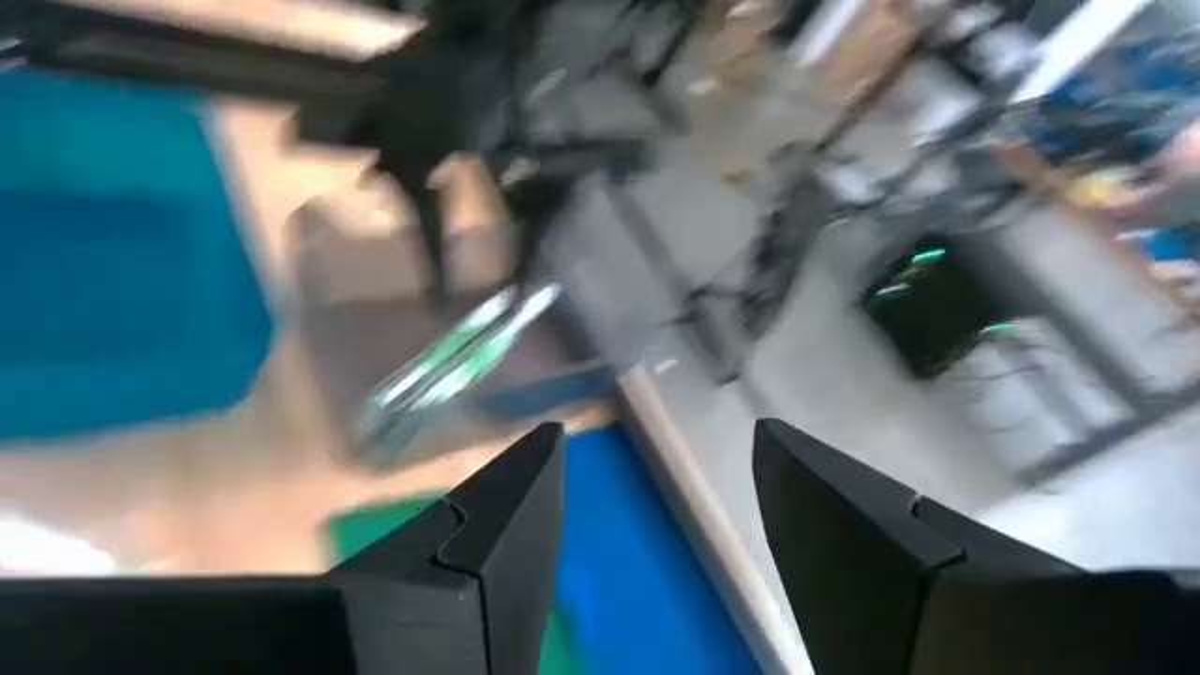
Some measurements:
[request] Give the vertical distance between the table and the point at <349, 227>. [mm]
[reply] Roughly 62 millimeters
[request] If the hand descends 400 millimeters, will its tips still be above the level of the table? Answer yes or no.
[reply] No
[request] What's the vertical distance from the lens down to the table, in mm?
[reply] Roughly 319 millimeters
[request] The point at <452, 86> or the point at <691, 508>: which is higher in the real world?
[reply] The point at <452, 86>
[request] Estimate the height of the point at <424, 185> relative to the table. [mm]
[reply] Roughly 131 millimeters
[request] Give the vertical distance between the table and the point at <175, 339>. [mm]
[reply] Roughly 0 millimeters
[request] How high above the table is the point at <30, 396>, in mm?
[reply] Roughly 42 millimeters
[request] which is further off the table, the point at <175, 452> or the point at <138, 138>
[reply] The point at <138, 138>
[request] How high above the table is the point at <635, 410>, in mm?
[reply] Roughly 19 millimeters
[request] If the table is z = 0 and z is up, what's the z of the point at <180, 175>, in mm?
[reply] Roughly 15 millimeters
